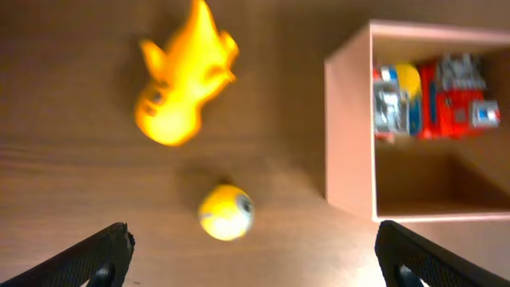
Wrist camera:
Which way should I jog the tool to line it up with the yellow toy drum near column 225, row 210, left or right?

left

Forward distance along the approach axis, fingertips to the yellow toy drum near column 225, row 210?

13.5cm

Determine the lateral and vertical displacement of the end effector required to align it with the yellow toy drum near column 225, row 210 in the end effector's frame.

left by 3.0cm, down by 10.4cm

